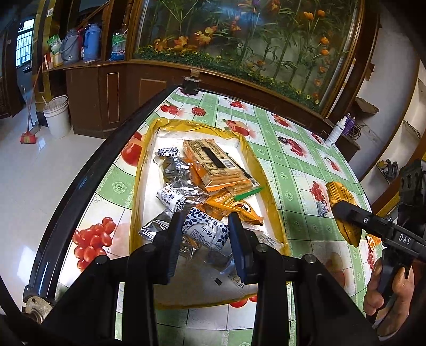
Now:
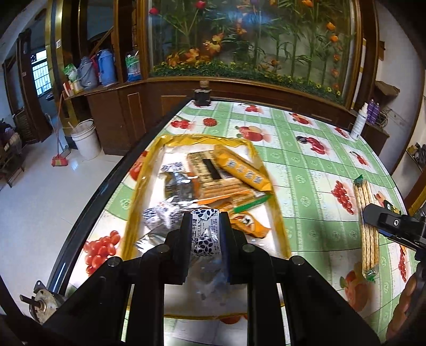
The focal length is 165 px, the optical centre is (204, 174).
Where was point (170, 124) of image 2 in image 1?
[160, 108]
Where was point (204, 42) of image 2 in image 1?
[196, 32]
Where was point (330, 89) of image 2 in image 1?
[309, 96]
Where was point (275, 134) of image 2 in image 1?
[259, 132]
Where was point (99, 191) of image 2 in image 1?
[87, 172]
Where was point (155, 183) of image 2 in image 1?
[149, 167]
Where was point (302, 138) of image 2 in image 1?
[283, 139]
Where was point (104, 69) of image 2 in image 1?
[89, 44]
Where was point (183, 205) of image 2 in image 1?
[185, 191]
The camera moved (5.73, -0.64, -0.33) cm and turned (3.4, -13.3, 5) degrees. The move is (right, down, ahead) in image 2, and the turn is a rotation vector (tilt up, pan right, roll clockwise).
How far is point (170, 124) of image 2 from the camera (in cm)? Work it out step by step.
In image 1: (160, 108)
Lens distortion: too large to triangulate
Estimated depth ≈ 42.5 cm
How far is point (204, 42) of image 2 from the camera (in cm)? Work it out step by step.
In image 1: (196, 32)
Lens distortion: too large to triangulate
Estimated depth ≈ 93.8 cm
